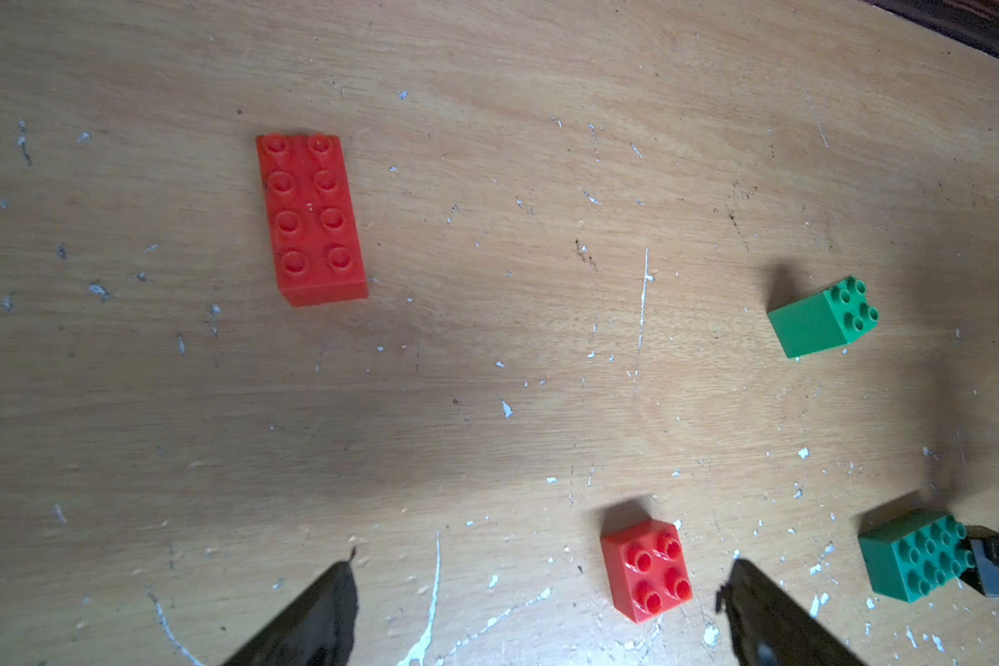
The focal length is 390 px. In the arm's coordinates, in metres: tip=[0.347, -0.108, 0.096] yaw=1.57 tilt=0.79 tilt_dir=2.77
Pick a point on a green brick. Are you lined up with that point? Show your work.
Green brick: pixel (825, 320)
Going straight down, the gripper lands at: (464, 528)
Gap right in the picture ~ 0.201 m
Gap up in the picture ~ 0.101 m
Picture right, in the arm's axes = (cos(yaw), sin(yaw)) = (cos(1.57), sin(1.57)) = (0.001, 1.000)
Picture up, in the arm's axes = (-sin(yaw), cos(yaw)) = (-1.000, 0.001)
Move = gap right * picture right + gap up * picture up = 0.201 * (0.001, 1.000) + 0.101 * (-1.000, 0.001) = (-0.101, 0.201) m
Target = tip + move = (0.347, -0.108) + (-0.101, 0.201) = (0.246, 0.093) m
Length of the move = sqrt((-0.101)**2 + 0.201**2) = 0.225 m
Lined up (within 0.02 m)? 0.225 >= 0.02, so no
